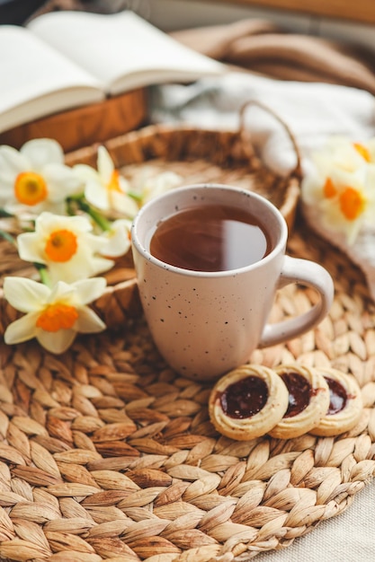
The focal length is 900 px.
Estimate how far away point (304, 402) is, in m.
0.493
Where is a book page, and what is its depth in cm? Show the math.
Position in the image: (121, 48)
Opposite edges: (28, 25), (222, 72)
Size in the image = √((222 - 28)² + (72 - 25)²) = 200 px
Physical size ≈ 16.9 cm
Depth = focal length · physical size / size in the image = 900 · 16.9 / 200 = 76.0 cm
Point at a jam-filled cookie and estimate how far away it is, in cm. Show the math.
Position in the image: (247, 402)
Opposite edges: (213, 423), (282, 381)
Size in the image = √((282 - 213)² + (423 - 381)²) = 81 px
Physical size ≈ 4.4 cm
Depth = focal length · physical size / size in the image = 900 · 4.4 / 81 = 48.9 cm
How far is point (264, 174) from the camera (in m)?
0.676
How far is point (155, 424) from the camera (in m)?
0.508
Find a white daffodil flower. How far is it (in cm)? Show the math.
Position in the image: (52, 311)
Opposite edges: (7, 327), (92, 310)
Size in the image = √((92 - 7)² + (327 - 310)²) = 87 px
Physical size ≈ 5.0 cm
Depth = focal length · physical size / size in the image = 900 · 5.0 / 87 = 51.7 cm
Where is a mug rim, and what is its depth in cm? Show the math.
Position in the image: (218, 273)
Opposite edges: (130, 232), (287, 230)
Size in the image = √((287 - 130)² + (232 - 230)²) = 157 px
Physical size ≈ 8.3 cm
Depth = focal length · physical size / size in the image = 900 · 8.3 / 157 = 47.6 cm
